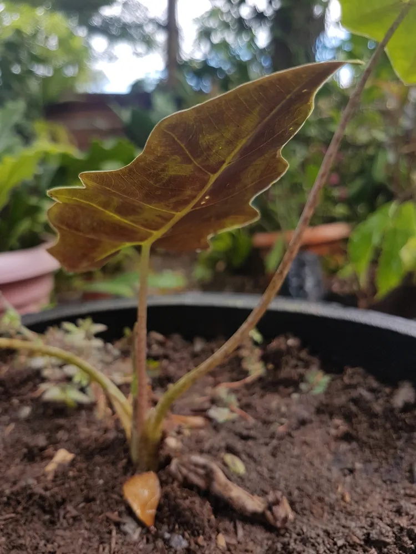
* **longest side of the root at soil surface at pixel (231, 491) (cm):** 7
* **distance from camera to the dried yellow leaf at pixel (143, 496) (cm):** 28
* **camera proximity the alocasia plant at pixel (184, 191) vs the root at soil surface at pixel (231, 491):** alocasia plant
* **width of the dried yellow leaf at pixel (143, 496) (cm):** 2
